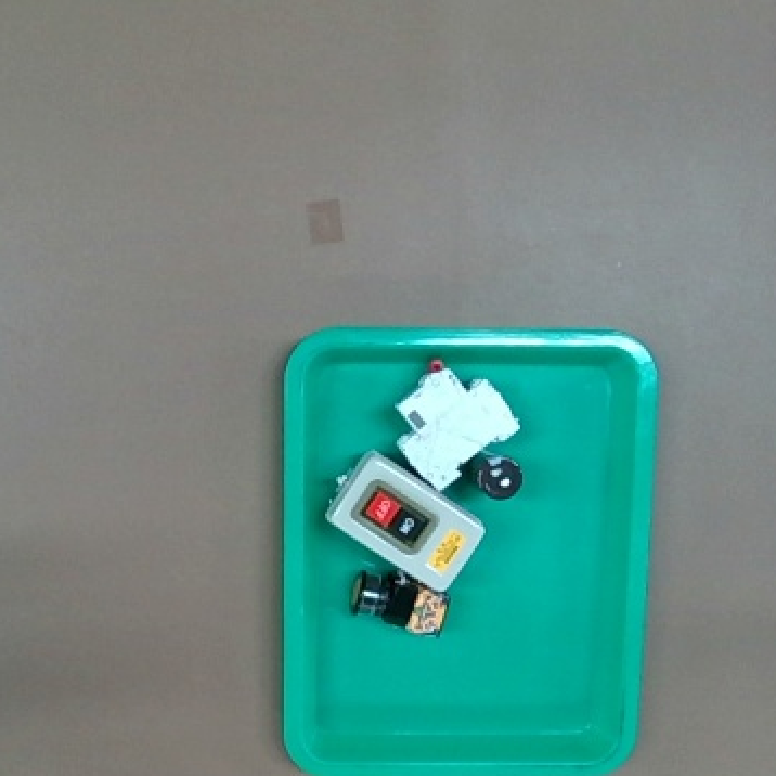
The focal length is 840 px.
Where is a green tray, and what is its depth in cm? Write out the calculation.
Location: (527, 690)
Opposite edges: (285, 552), (647, 552)
Size in pixels = 647 - 285 = 362 px
Physical size ≈ 26.3 cm
Depth = focal length · physical size / size in pixels = 840 · 26.3 / 362 = 61.0 cm
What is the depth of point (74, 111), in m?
0.588
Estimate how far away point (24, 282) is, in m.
0.603
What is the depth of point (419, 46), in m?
0.584
